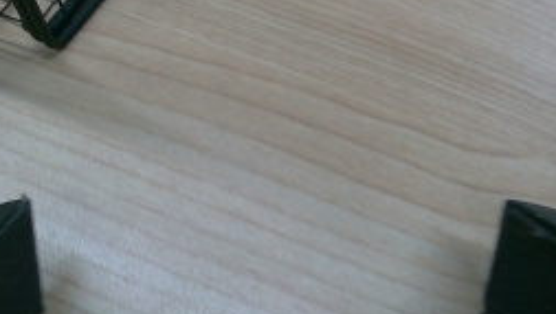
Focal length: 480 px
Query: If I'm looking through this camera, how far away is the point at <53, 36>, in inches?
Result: About 4.7 inches.
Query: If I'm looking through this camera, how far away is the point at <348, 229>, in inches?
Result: About 4.2 inches.
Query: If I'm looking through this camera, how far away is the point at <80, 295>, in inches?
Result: About 3.6 inches.
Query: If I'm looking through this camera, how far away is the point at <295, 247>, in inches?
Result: About 4.0 inches.
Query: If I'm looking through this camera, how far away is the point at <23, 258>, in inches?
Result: About 2.8 inches.
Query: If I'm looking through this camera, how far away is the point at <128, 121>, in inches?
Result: About 4.5 inches.
